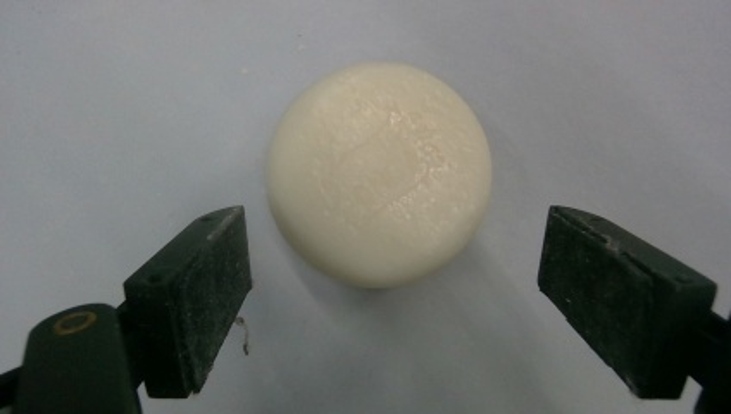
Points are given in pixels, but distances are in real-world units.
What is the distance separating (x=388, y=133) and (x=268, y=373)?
0.286 ft

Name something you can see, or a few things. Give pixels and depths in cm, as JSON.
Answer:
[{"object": "soap", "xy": [380, 173], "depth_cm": 9.9}]

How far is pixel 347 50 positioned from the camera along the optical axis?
13.8cm

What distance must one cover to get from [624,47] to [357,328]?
0.14 m

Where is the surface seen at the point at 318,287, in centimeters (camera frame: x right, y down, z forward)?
(-1.6, 2.7, 12.7)

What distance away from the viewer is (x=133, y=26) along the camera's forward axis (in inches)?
5.57

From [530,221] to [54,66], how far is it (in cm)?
18.3

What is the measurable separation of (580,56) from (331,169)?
10.5 cm

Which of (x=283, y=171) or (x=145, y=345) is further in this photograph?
(x=283, y=171)

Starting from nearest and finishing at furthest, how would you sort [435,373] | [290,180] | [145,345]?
[145,345]
[290,180]
[435,373]

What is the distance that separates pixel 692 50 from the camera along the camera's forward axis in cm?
13.5

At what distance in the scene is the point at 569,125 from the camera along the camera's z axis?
13.2 cm

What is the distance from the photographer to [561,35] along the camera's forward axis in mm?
137

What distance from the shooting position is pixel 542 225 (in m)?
0.13

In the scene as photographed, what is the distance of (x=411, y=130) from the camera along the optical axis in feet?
0.33

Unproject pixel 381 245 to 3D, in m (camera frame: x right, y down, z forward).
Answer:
(0.004, 0.010, 0.097)

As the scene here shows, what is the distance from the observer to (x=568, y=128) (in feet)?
0.43

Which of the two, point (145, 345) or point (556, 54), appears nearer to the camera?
point (145, 345)
